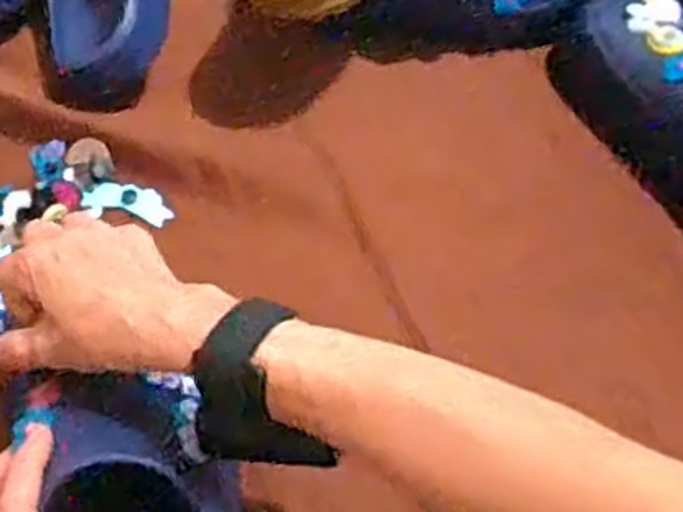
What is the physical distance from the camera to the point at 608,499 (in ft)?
1.13

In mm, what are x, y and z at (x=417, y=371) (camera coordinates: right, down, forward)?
(29, 46, 397)

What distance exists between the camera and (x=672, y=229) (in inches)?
26.01

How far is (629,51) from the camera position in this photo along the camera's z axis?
26.60 inches

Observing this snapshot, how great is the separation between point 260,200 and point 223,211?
28 mm

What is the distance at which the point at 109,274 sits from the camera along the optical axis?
447 mm

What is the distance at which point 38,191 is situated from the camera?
610mm

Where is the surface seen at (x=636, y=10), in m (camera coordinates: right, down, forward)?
(0.203, -0.173, 0.686)

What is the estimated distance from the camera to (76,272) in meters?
0.45

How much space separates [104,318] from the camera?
1.414 ft

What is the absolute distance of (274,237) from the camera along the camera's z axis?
62.6cm

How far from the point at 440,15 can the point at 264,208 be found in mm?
198

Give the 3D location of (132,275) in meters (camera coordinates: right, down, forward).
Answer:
(-0.102, 0.010, 0.449)

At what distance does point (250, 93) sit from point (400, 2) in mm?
128

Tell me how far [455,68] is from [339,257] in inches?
7.58

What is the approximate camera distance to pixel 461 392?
38.3 centimetres
